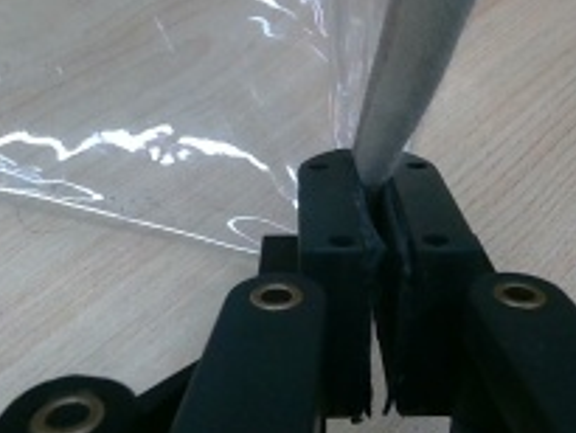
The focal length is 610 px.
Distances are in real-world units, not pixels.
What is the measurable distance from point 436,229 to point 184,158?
3.39 inches

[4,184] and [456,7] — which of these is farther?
[4,184]

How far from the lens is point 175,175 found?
154mm

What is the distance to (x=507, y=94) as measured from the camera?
16.4 centimetres

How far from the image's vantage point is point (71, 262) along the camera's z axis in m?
0.143

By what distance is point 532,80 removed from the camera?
0.546 feet

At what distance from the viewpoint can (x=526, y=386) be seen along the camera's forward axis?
0.060m

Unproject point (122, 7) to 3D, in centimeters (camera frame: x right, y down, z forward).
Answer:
(-4.7, -6.0, 17.9)

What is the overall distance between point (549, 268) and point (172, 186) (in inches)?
3.67

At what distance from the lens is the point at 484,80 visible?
0.546 ft

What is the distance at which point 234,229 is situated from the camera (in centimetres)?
14.7

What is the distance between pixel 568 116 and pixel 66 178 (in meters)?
0.132

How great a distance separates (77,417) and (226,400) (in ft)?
0.050

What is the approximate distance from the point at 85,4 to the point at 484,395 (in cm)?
15.7

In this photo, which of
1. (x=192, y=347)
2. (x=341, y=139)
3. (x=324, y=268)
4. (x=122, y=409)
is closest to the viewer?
(x=122, y=409)

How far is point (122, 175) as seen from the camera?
0.506 feet

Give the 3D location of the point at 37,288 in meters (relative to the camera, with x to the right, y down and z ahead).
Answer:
(-0.056, 0.016, 0.141)

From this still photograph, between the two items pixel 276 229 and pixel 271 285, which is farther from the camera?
pixel 276 229

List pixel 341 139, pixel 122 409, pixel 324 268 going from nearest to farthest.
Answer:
1. pixel 122 409
2. pixel 324 268
3. pixel 341 139

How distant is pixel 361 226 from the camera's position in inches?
3.49

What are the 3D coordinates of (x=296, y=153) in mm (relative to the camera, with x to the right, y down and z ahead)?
(2, -16, 157)

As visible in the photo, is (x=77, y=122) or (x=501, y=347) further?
(x=77, y=122)

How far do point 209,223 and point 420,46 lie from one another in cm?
8.5
